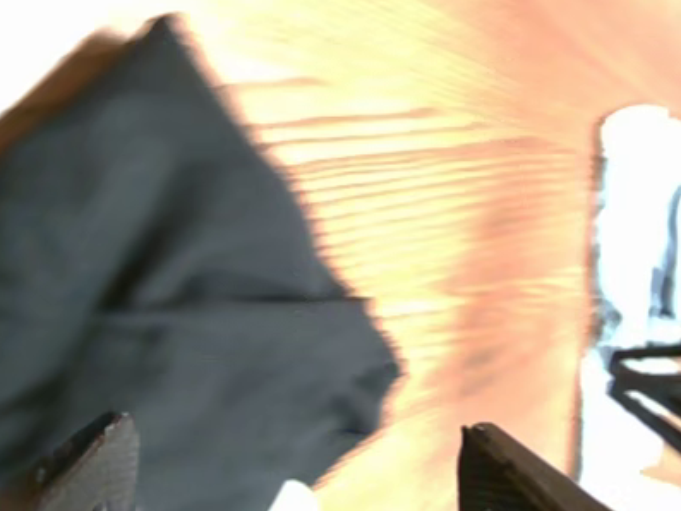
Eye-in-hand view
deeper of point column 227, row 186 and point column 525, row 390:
point column 525, row 390
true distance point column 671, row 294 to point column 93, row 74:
31.6 inches
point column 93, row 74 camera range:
7.3 inches
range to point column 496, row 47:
15.7 inches
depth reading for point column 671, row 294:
30.6 inches
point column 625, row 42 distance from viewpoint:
24.2 inches
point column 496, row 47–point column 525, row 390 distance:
12.3 inches
